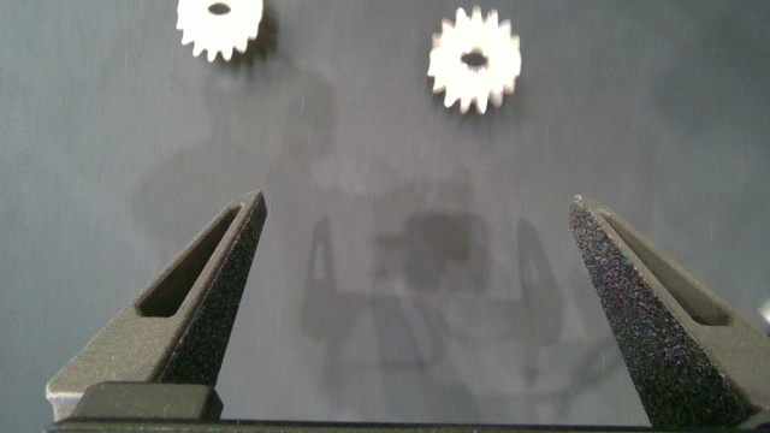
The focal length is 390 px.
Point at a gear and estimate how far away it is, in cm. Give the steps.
Location: (474, 70)
Edges: (430, 54), (520, 66)
Span in the image = sqrt((520 - 430)**2 + (66 - 54)**2) = 91 px
Physical span ~ 4.3 cm
Depth = focal length * physical span / span in the image = 390 * 4.3 / 91 = 18.4 cm
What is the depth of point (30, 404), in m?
0.210
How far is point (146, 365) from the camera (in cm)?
6.6
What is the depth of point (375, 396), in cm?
20.5
